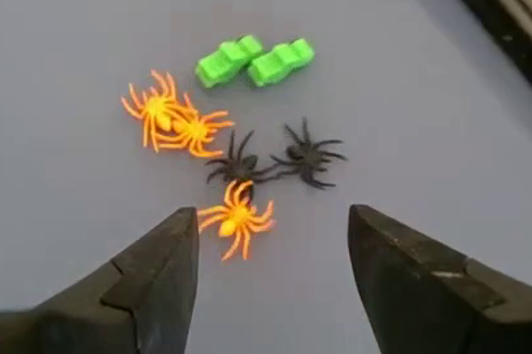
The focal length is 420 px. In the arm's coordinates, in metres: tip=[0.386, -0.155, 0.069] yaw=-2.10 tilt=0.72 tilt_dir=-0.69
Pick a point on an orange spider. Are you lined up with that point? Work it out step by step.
Orange spider: pixel (235, 217)
Where the gripper would land if lowered straight down: (229, 267)
Gap right in the image ≈ 0.002 m
Gap up in the image ≈ 0.022 m
Image right, in the arm's axes = (cos(yaw), sin(yaw)) = (cos(-2.10), sin(-2.10)) = (-0.505, -0.863)
Image up, in the arm's axes = (-sin(yaw), cos(yaw)) = (0.863, -0.505)
Move = gap right * image right + gap up * image up = 0.002 * (-0.505, -0.863) + 0.022 * (0.863, -0.505) = (0.018, -0.013) m
New position = tip + move = (0.386, -0.155) + (0.018, -0.013) = (0.404, -0.168) m
Distance to move = sqrt(0.018^2 + (-0.013)^2) = 0.022 m
Lined up (within 0.02 m)? 0.022 >= 0.02, so no
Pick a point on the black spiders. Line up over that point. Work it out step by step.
Black spiders: pixel (309, 158)
Where the gripper would land if lowered straight down: (229, 267)
Gap right in the image ≈ 0.037 m
Gap up in the image ≈ 0.051 m
Image right, in the arm's axes = (cos(yaw), sin(yaw)) = (cos(-2.10), sin(-2.10)) = (-0.505, -0.863)
Image up, in the arm's axes = (-sin(yaw), cos(yaw)) = (0.863, -0.505)
Move = gap right * image right + gap up * image up = 0.037 * (-0.505, -0.863) + 0.051 * (0.863, -0.505) = (0.025, -0.058) m
New position = tip + move = (0.386, -0.155) + (0.025, -0.058) = (0.411, -0.213) m
Distance to move = sqrt(0.025^2 + (-0.058)^2) = 0.063 m
Lined up to begin with (within 0.02 m)? 0.063 >= 0.02, so no
